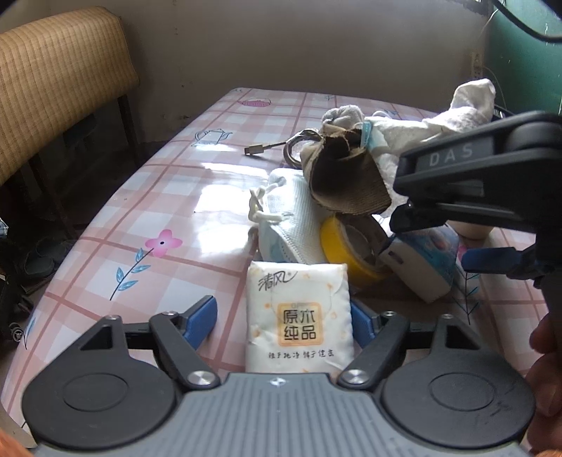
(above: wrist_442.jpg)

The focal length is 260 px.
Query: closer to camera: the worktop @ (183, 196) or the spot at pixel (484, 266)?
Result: spot at pixel (484, 266)
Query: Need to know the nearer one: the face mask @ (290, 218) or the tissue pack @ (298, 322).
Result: tissue pack
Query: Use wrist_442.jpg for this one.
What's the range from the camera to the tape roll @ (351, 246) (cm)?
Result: 15.9
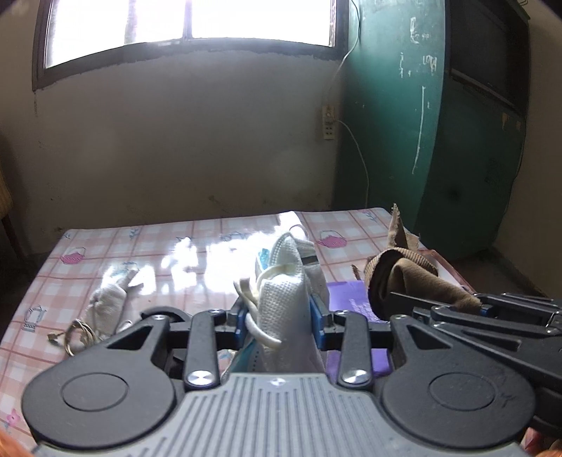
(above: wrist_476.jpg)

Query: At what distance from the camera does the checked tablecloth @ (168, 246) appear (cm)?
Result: 50.9
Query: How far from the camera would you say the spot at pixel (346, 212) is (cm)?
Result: 66.5
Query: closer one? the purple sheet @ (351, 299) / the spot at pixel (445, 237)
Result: purple sheet @ (351, 299)
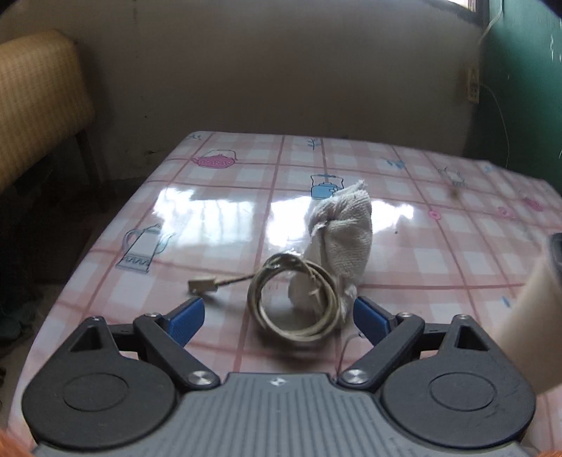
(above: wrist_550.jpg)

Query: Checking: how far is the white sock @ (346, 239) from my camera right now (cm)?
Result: 19.2
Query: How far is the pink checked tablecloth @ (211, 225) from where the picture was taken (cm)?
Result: 25.1
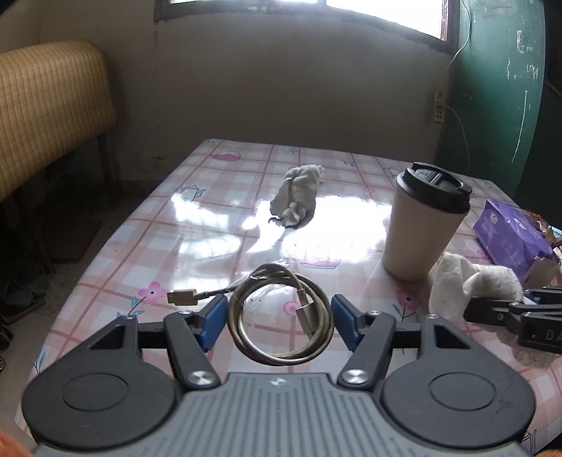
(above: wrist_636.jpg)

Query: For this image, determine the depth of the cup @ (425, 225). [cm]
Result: 22.5
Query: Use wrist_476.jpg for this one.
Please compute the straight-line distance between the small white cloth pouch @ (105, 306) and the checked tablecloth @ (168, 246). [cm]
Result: 21.5
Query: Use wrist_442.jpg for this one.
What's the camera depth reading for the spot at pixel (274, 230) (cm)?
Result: 16.8
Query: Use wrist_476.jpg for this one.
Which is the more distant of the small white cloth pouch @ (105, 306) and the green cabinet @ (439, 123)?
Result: green cabinet
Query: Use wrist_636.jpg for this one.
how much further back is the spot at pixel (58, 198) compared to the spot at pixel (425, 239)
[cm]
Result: 75.7
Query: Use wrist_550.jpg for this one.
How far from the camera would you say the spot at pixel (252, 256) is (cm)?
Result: 22.2
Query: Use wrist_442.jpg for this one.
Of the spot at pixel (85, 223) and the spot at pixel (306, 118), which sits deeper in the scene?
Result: spot at pixel (85, 223)
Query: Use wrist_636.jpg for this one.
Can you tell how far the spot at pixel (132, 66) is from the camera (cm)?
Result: 84.4
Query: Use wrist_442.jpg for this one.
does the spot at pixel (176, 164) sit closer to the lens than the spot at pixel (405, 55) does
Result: yes
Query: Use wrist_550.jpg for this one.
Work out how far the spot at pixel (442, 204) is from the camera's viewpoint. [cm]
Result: 29.4
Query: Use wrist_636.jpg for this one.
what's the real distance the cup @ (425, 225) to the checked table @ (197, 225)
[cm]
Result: 27.0
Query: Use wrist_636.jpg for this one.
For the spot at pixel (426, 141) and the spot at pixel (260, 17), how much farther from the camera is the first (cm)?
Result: 34.3
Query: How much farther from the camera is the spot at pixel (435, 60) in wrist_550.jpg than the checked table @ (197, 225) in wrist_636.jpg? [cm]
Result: 38.7
